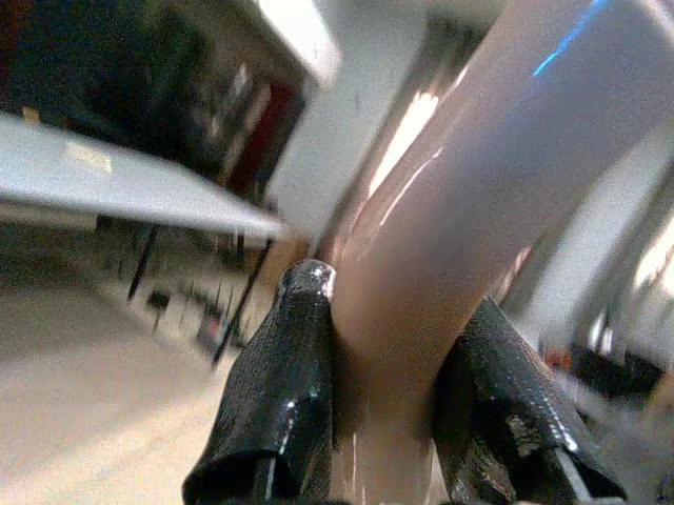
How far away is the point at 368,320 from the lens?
6.3 cm

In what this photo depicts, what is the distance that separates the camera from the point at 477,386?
57 millimetres

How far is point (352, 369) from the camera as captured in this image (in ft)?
0.220

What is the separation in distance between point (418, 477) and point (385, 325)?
36 mm

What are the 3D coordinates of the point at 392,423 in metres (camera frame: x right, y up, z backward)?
(0.010, -0.029, -0.070)

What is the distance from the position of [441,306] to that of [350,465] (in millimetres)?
36

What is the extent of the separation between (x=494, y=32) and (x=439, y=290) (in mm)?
39

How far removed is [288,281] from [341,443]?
0.030 meters

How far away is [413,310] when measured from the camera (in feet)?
0.199

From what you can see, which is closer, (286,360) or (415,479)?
(286,360)

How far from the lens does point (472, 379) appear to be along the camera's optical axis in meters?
0.059

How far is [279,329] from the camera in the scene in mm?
63

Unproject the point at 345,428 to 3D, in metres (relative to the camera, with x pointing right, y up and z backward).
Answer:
(0.002, -0.031, -0.072)

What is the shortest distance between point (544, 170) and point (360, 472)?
0.059 metres

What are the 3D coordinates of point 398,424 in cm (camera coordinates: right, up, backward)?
(1.1, -2.9, -7.0)

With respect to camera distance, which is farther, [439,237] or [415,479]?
[415,479]

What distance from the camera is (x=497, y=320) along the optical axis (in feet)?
0.223

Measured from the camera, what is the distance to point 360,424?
7.1 cm

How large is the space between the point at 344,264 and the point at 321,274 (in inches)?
0.50

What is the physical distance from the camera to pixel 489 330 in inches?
2.56
